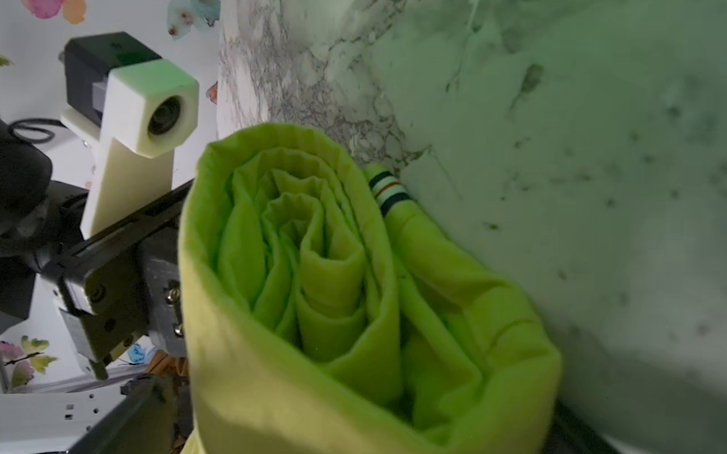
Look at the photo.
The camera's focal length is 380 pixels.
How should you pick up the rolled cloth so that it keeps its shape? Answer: Grip it gently around the outside of the roll, holding all the layers together so it doesn't unroll.
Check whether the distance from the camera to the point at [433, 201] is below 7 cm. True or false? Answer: false
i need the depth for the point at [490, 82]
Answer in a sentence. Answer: I'd say 10.7 cm.
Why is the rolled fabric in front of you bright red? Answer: The rolled fabric isn't red; it is a bright yellow-green.
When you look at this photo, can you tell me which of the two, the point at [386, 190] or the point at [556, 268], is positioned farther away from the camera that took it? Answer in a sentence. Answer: That's the point at [386, 190].
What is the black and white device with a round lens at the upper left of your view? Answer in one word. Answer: Camera
